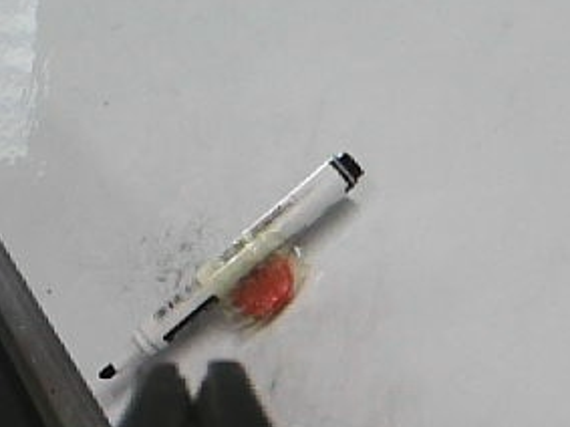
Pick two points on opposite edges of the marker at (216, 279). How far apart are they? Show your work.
Actual size: about 14.2 cm
Edges: (102, 375), (355, 163)
Size in the image = sqrt((355 - 102)^2 + (375 - 163)^2) = 330 px
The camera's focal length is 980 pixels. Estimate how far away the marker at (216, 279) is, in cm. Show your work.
Depth = focal length * actual size / size in the image = 980 * 14.2 / 330 = 42.2 cm
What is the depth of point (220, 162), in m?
0.474
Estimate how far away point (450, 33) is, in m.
0.449
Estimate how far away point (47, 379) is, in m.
0.436
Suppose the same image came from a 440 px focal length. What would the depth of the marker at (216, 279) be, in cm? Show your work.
Depth = focal length * actual size / size in the image = 440 * 14.2 / 330 = 18.9 cm
